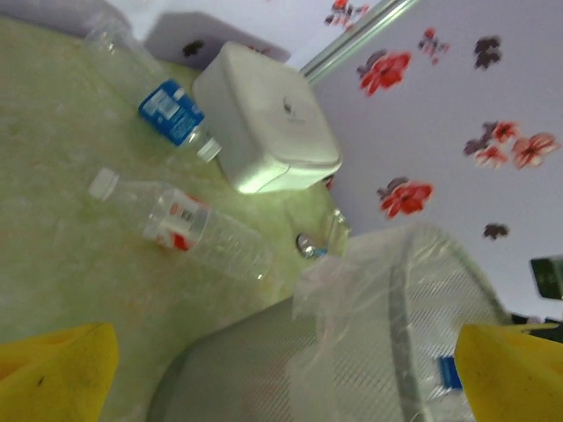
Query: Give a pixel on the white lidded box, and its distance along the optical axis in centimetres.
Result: (264,119), 52.9 centimetres
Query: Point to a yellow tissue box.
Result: No yellow tissue box in this image.
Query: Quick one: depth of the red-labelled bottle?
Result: 38.0 centimetres.
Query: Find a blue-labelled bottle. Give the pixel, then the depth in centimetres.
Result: (171,110), 44.5 centimetres
